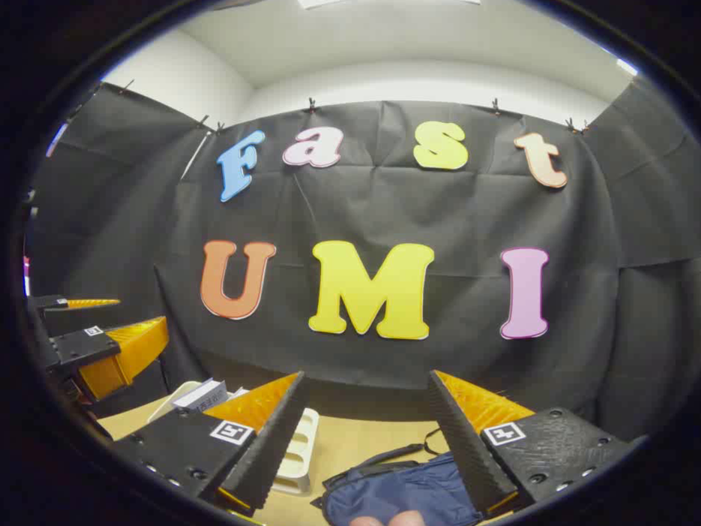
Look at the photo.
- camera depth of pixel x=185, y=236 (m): 0.729
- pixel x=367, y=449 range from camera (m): 0.499
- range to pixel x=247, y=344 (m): 0.709
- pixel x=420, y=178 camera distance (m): 0.713
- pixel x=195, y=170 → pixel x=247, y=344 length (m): 0.788
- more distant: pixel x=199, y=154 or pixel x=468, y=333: pixel x=199, y=154
